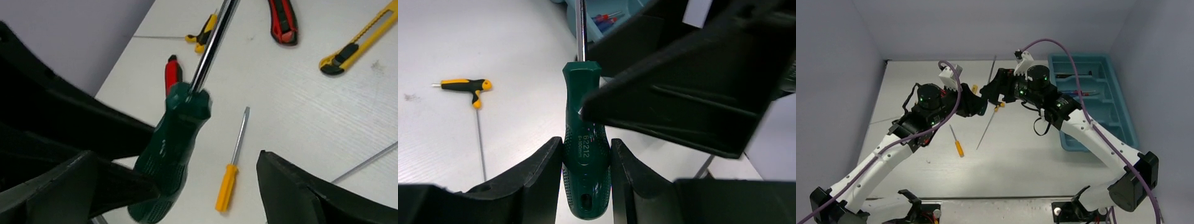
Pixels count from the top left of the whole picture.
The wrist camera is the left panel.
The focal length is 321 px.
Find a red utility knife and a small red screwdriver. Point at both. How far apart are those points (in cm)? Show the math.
Red utility knife: at (279, 5), depth ≈ 49.4 cm
Small red screwdriver: at (172, 74), depth ≈ 58.2 cm
Difference across the image ≈ 19.4 cm
Depth difference = 58.2 − 49.4 = 8.8 cm
Straight-line distance = √(difference across the image² + depth difference²) = √(19.4² + 8.8²) = 21.3 cm
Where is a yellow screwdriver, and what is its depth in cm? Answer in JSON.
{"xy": [231, 171], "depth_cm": 45.7}
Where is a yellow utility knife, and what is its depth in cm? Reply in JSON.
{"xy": [363, 37], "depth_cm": 41.7}
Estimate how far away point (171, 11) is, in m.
0.670
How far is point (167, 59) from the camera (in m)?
0.630
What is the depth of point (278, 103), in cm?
46.3
